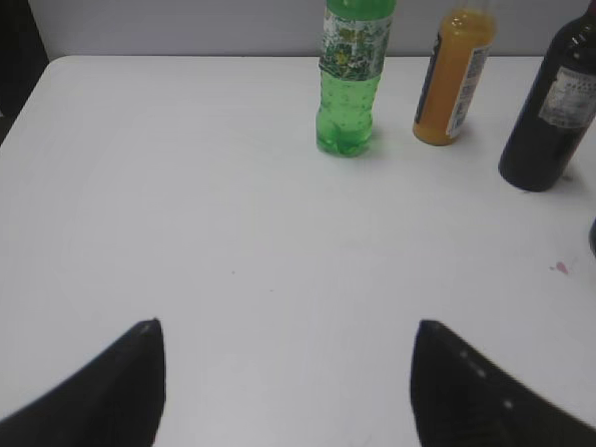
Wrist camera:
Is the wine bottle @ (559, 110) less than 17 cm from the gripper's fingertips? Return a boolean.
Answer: False
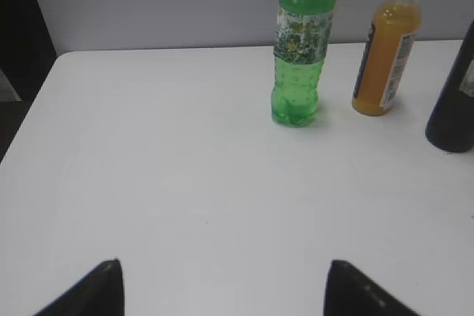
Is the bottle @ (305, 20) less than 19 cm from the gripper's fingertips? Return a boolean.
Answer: False
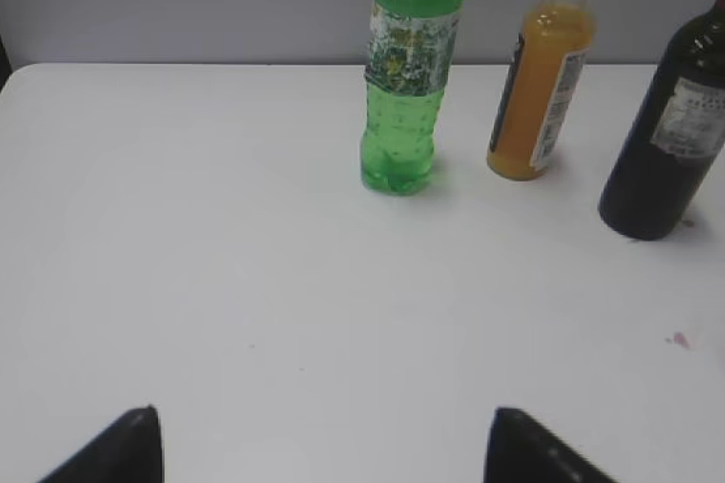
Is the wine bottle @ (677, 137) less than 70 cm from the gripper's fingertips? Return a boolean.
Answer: True
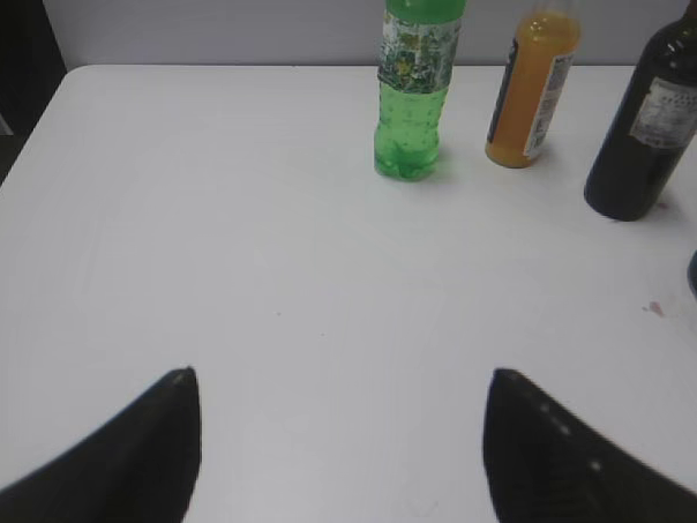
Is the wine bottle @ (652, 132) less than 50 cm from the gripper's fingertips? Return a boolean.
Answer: True
